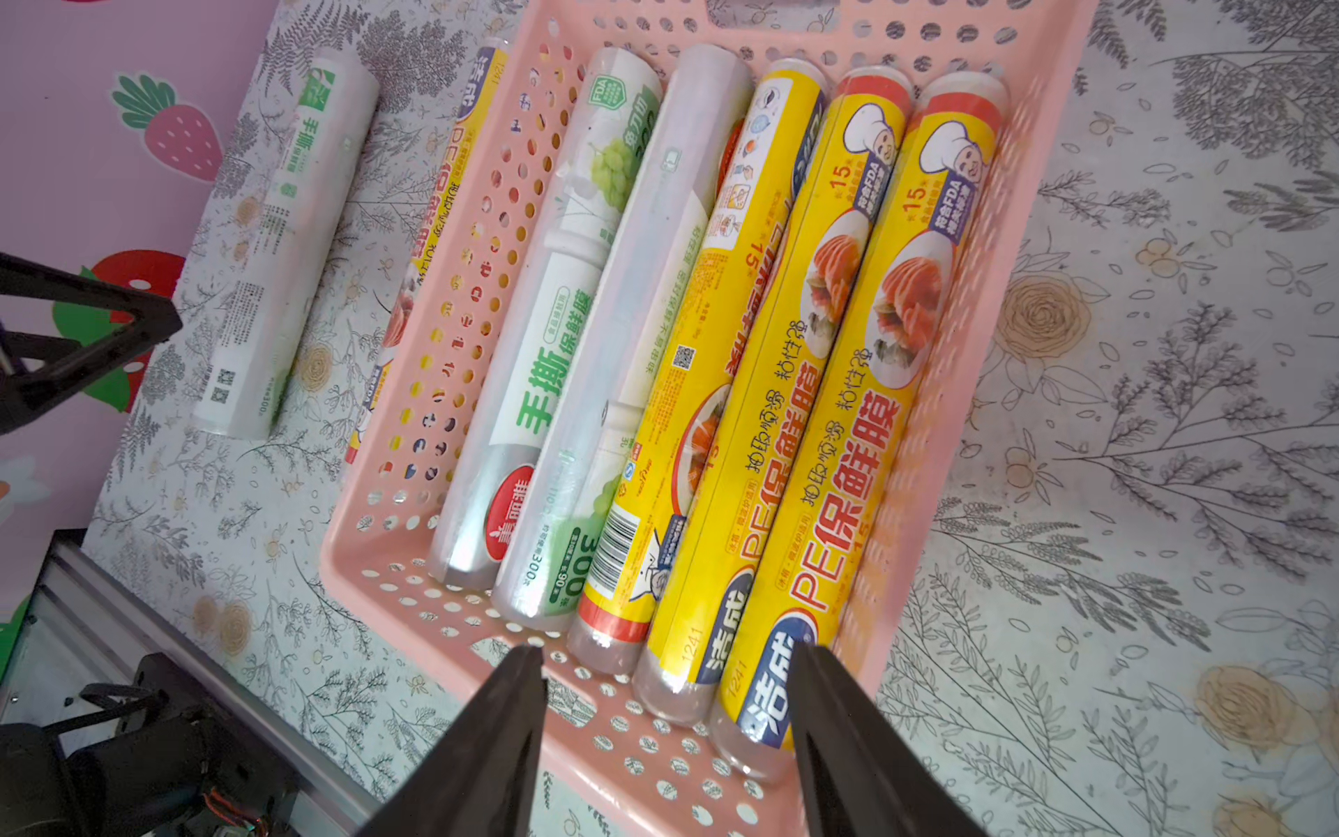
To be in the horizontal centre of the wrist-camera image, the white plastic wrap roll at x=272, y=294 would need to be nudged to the right.
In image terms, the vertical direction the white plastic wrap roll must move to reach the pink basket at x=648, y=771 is down.
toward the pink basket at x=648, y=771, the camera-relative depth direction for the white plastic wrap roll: closer
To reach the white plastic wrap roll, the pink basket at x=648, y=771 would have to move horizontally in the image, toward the left.
